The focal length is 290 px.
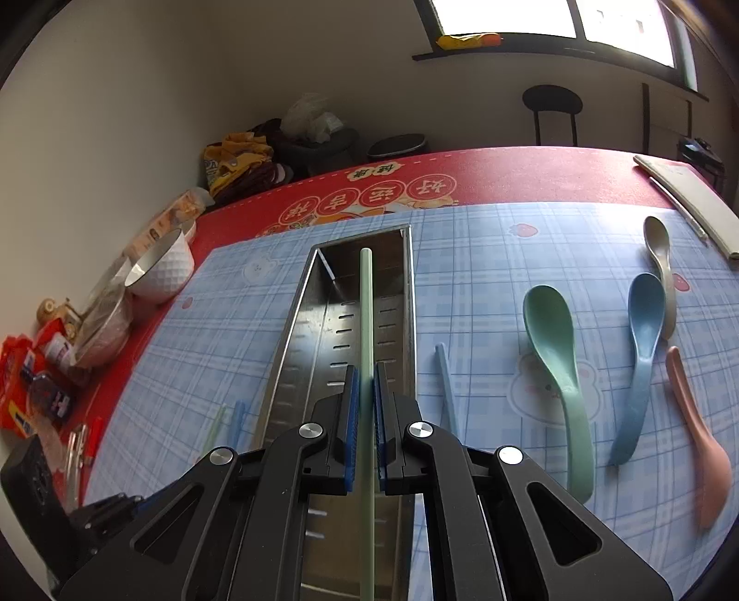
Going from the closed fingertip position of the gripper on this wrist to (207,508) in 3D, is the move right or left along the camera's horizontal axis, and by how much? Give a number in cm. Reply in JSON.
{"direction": "left", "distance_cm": 3.6}

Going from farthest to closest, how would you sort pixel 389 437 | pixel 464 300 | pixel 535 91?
pixel 535 91 → pixel 464 300 → pixel 389 437

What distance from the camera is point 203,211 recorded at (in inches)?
28.28

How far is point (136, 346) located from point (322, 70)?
118.1 centimetres

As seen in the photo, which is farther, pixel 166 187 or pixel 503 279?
pixel 166 187

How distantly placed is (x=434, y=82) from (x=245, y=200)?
85.5cm

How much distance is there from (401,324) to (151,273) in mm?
393

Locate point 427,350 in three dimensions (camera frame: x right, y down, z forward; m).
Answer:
(0.046, 0.031, 0.202)

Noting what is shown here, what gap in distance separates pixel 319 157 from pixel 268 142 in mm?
208

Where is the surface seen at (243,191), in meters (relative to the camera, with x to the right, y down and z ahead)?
(-0.354, -0.338, 0.736)

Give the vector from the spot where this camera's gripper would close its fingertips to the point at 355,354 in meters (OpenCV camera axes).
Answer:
(-0.008, 0.000, 0.091)

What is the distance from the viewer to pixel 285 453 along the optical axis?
67 millimetres

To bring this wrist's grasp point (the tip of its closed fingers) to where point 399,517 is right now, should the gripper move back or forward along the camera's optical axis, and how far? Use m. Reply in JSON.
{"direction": "back", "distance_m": 0.027}

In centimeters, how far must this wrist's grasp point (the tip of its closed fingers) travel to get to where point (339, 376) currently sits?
8.6

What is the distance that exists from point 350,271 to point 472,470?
0.773ft

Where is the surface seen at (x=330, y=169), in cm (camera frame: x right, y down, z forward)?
(-13.7, -55.2, 104.8)

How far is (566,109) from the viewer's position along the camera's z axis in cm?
66.1

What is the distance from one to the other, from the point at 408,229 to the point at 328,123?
87.2cm

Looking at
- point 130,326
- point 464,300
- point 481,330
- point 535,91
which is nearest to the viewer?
point 481,330

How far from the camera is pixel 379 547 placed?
0.393ft

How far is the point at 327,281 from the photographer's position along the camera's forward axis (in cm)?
27.6

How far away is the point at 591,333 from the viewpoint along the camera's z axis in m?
0.159

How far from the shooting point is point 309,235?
0.374 metres

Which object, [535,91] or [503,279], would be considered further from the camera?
[535,91]

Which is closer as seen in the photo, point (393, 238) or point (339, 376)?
point (339, 376)

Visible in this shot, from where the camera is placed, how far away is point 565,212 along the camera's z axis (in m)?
0.248

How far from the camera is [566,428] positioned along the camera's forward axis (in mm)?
117
